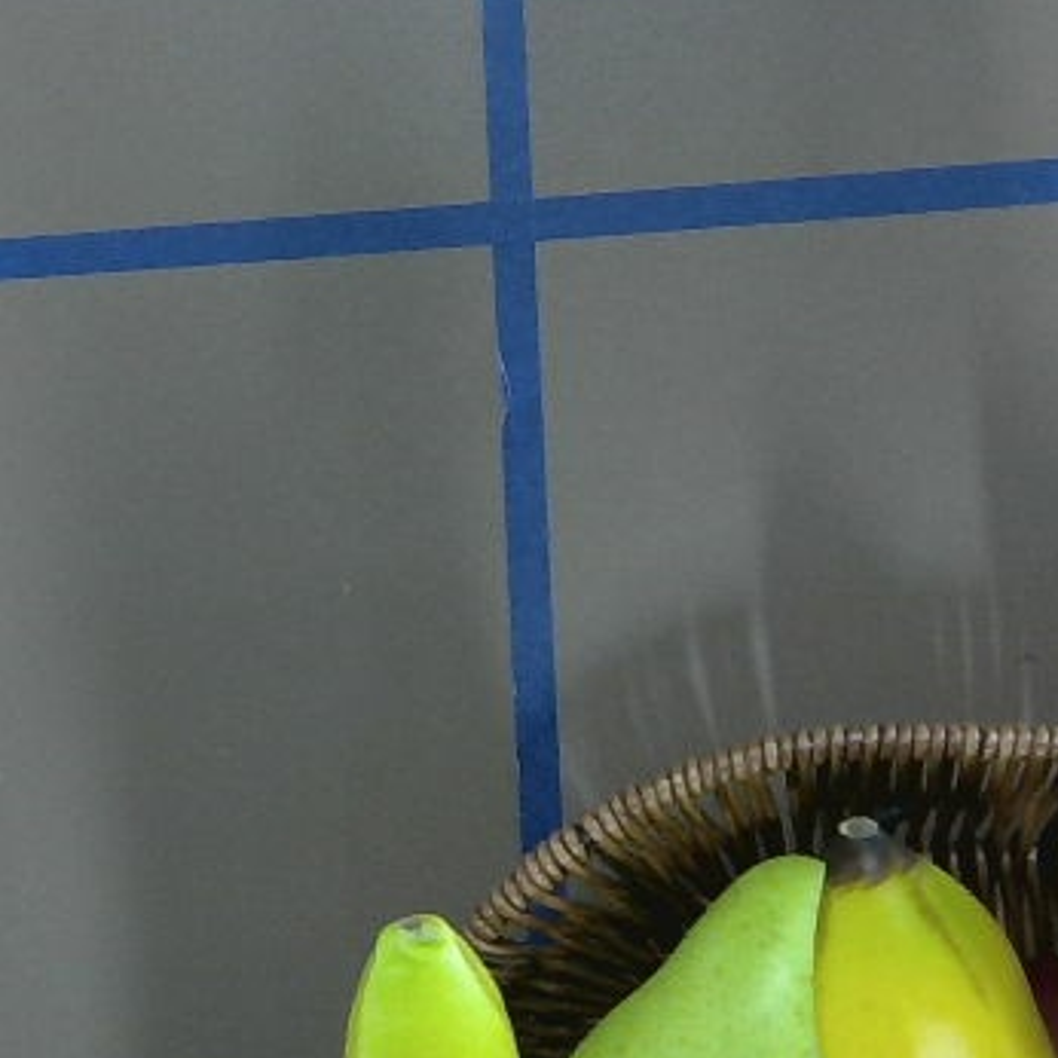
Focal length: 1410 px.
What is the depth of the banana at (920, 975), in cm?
22.7
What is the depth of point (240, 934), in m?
0.334
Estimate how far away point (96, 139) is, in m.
0.341
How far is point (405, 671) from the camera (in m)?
0.331
